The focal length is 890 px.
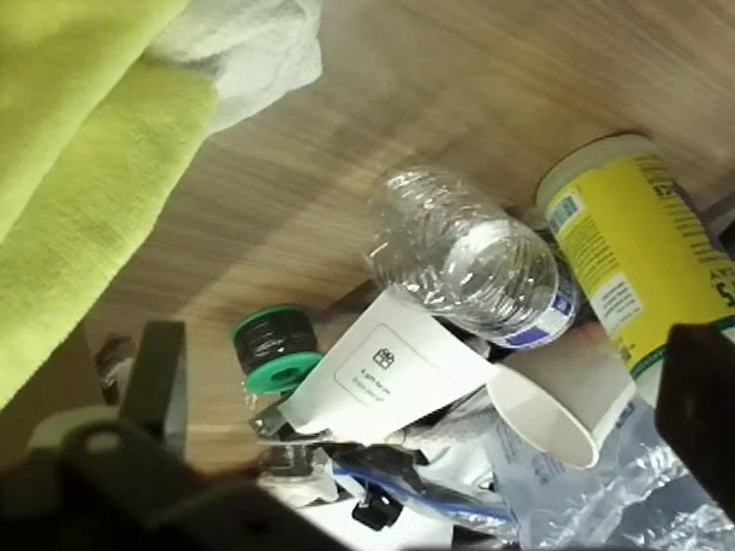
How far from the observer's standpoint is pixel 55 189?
22.4cm

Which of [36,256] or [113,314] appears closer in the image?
[36,256]

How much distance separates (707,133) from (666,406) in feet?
1.23

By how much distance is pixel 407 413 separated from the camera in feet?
1.73

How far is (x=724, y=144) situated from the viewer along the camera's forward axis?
52.3 centimetres

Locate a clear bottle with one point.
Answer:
[468,254]

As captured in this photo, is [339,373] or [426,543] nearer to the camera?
[339,373]

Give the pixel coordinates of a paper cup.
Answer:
(576, 376)

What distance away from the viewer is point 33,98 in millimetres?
200

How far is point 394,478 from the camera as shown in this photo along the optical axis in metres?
0.72

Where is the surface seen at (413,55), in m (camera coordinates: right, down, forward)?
(0.018, -0.086, 0.348)

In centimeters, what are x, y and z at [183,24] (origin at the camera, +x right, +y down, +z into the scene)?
(-5.2, -7.1, 24.5)

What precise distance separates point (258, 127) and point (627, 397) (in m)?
0.36

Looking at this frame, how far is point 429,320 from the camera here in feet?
1.61

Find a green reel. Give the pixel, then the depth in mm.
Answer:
(275,350), 486 mm

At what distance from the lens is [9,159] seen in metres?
0.20

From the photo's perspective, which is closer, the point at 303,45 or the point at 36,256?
the point at 36,256

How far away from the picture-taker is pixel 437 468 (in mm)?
734

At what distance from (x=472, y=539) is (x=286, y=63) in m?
0.78

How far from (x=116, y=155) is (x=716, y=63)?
320 mm
